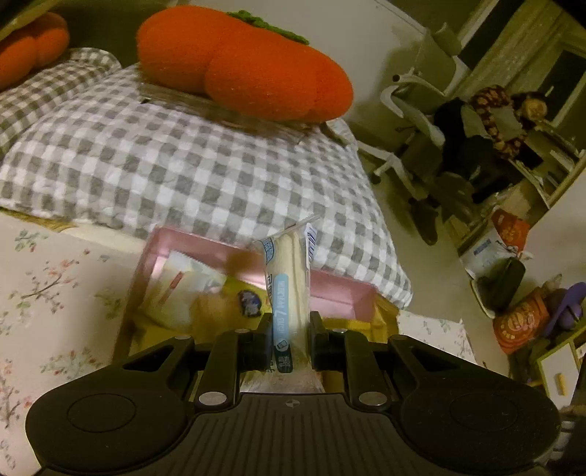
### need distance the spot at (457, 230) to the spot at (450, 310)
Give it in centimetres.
81 centimetres

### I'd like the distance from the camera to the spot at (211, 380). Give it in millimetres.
67 millimetres

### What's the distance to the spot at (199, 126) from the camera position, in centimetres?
31 centimetres

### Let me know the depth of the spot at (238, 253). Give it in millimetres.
263 millimetres

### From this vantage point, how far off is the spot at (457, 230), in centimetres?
168 centimetres

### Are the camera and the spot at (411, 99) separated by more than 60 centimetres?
yes

